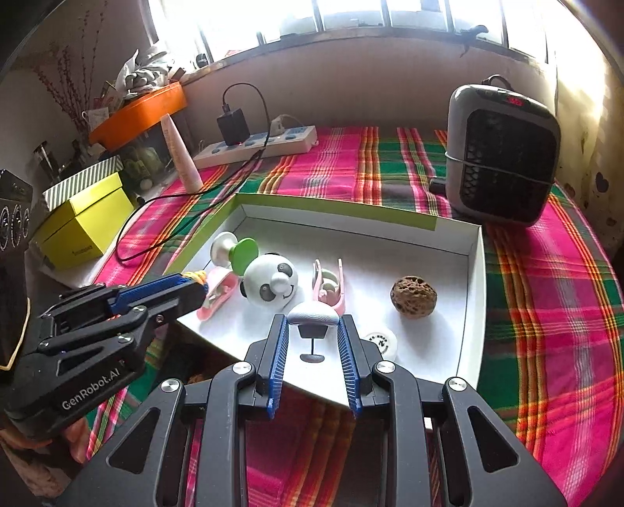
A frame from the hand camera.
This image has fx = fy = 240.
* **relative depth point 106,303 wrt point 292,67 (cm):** -28.0
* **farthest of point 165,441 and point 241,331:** point 241,331
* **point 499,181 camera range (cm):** 15.5
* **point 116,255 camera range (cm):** 30.1
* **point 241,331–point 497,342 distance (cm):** 19.3
